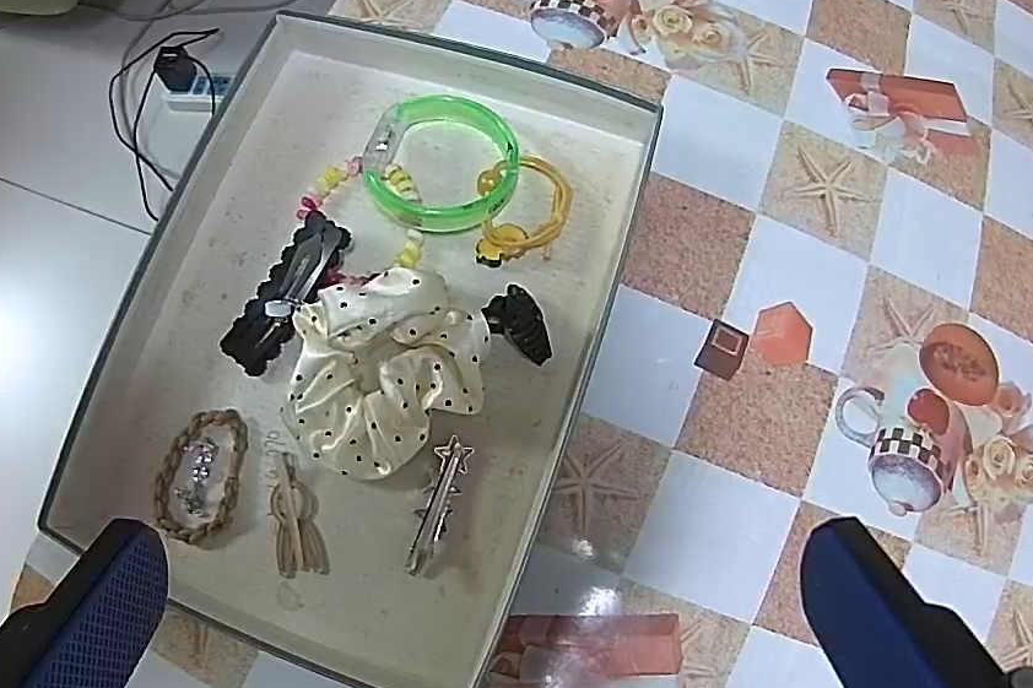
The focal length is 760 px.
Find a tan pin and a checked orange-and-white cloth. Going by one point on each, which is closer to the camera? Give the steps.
Tan pin: at (295, 519), depth ≈ 32.3 cm
Checked orange-and-white cloth: at (933, 237), depth ≈ 36.1 cm
Depths: 32.3 < 36.1
Answer: tan pin
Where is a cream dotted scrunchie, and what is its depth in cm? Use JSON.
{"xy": [387, 384], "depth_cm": 31.4}
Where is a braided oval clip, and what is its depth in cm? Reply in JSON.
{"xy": [199, 476], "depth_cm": 33.1}
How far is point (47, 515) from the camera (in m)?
0.296
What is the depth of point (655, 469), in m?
0.333
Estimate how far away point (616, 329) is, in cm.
35.3
